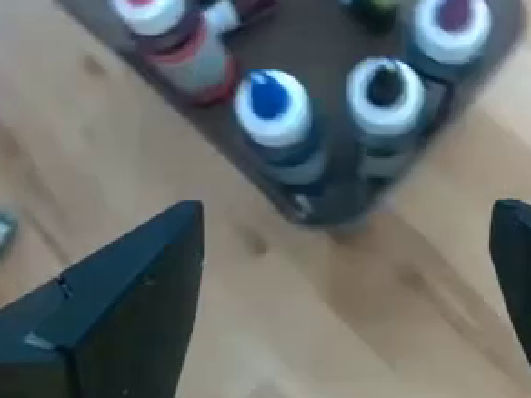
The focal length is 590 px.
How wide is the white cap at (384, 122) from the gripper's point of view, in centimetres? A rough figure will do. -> 3 centimetres.
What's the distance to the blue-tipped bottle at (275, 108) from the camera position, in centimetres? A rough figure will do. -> 22 centimetres.
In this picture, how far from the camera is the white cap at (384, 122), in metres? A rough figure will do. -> 0.22 metres.
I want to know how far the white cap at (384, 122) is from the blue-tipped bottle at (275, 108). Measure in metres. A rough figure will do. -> 0.04 metres.
